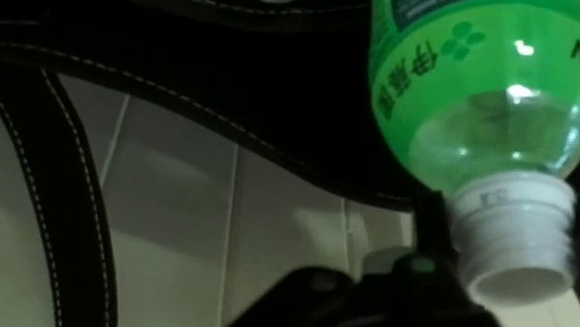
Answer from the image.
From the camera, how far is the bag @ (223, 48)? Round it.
0.30 metres
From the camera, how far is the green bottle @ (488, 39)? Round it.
0.15 metres
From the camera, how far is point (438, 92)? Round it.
0.16 metres
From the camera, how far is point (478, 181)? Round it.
0.15 metres
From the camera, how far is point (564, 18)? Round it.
0.15 metres
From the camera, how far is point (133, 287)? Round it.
0.39 metres
